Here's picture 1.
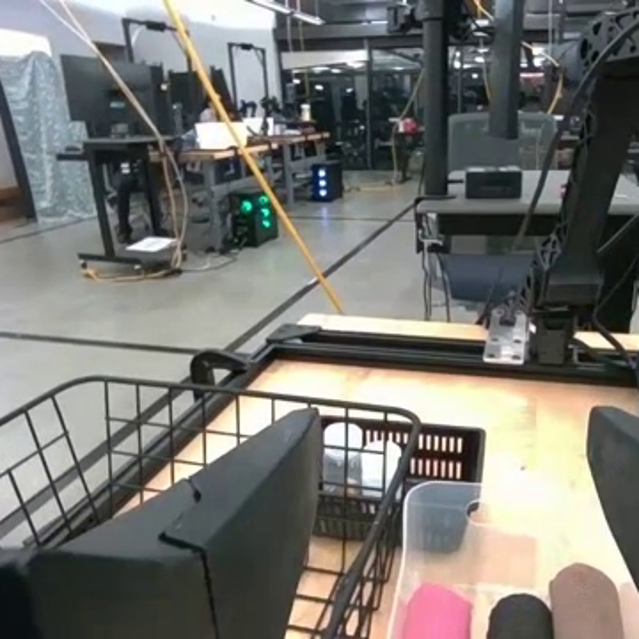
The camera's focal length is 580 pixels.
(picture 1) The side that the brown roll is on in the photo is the right.
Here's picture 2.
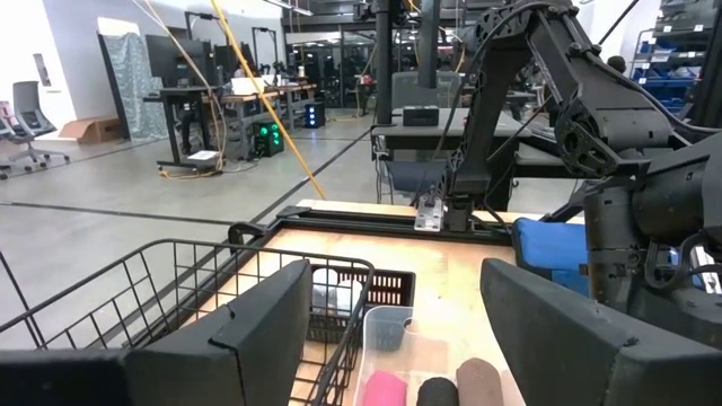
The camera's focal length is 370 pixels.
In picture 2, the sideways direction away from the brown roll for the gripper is left.
